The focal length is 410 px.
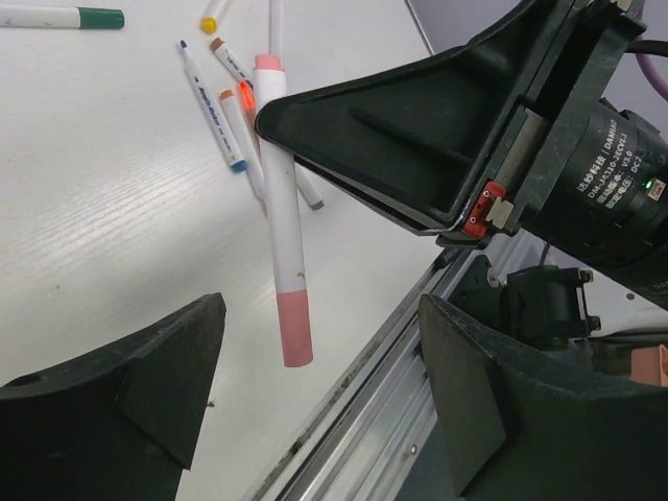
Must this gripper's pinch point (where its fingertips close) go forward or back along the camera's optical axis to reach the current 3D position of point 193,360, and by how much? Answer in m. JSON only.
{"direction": "back", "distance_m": 0.032}

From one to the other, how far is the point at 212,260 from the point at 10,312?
0.414ft

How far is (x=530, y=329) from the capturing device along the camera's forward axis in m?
0.41

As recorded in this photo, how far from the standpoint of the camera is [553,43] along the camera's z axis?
14.1cm

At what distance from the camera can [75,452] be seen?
2.59 inches

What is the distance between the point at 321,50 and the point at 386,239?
0.21 meters

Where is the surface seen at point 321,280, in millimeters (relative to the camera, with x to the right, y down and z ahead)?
(-14, 22, 381)

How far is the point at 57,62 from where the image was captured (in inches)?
10.47

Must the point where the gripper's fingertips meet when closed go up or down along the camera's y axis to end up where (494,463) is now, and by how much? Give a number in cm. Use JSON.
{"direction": "down", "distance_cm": 2.5}

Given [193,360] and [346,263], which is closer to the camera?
[193,360]

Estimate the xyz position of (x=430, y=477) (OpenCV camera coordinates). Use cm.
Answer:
(9.8, 23.2, 42.6)

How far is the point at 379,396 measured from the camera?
1.318 ft

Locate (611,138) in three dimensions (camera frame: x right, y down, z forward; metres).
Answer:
(0.102, -0.044, 0.150)

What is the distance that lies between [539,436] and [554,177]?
4.04 inches

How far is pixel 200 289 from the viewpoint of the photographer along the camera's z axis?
0.30m

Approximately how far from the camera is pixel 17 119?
0.806 feet

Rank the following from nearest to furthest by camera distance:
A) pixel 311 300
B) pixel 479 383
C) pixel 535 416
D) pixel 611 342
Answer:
pixel 535 416 < pixel 479 383 < pixel 311 300 < pixel 611 342

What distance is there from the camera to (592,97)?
0.448 feet

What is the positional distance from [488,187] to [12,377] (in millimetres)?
262

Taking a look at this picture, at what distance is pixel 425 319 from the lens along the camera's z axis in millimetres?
140

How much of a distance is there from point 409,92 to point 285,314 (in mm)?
97

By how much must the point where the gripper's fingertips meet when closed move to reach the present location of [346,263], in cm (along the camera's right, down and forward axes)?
(1.5, -0.9, 25.6)

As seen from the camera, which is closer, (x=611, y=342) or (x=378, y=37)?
(x=378, y=37)

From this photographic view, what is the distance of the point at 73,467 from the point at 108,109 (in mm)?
280

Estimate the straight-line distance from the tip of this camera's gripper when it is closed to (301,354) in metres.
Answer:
0.03

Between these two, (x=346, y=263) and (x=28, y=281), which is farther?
(x=346, y=263)

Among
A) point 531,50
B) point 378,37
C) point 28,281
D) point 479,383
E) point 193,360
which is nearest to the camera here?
point 479,383
